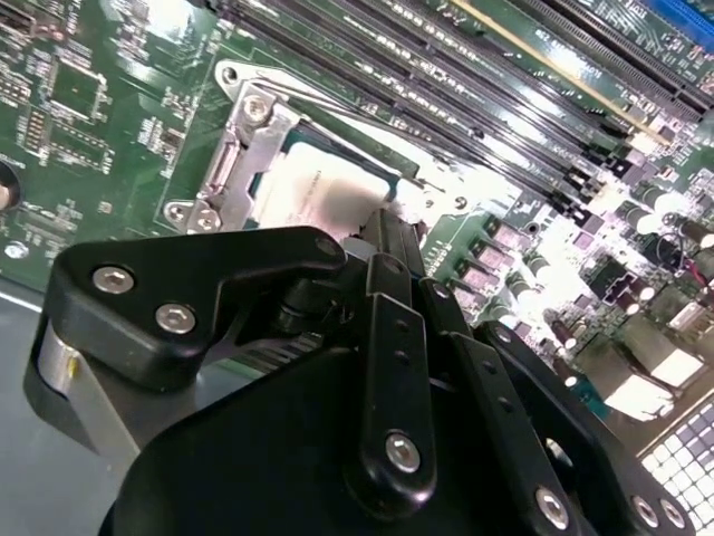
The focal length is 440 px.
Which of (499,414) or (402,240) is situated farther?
(402,240)

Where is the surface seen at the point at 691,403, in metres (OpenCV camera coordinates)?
(0.132, 0.054, 0.172)

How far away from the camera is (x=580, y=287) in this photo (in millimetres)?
187

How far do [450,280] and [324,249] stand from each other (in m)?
0.085

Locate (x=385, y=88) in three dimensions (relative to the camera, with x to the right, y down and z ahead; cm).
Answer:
(1.0, -6.0, 14.9)

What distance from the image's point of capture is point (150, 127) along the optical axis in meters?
0.156

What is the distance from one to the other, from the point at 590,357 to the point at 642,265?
4.6 centimetres

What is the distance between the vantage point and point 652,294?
0.175 meters

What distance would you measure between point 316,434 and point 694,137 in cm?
17.4

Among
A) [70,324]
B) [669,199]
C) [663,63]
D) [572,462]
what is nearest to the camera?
[70,324]

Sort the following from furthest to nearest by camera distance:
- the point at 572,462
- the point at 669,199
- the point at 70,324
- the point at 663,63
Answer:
the point at 669,199 > the point at 663,63 > the point at 572,462 > the point at 70,324

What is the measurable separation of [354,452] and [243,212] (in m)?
0.118

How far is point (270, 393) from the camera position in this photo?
0.231 ft

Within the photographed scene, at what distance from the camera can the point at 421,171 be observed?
16.3 cm

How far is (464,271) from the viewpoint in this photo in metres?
0.177

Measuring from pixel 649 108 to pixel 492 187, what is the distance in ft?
0.192

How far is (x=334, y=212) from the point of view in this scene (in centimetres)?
16.3

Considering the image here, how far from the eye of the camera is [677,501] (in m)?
0.085

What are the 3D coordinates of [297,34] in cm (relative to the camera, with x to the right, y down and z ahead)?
(-1.9, -7.4, 14.1)

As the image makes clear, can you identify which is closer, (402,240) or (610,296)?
(402,240)

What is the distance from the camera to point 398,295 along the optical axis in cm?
10.8

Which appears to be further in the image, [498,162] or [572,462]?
[498,162]
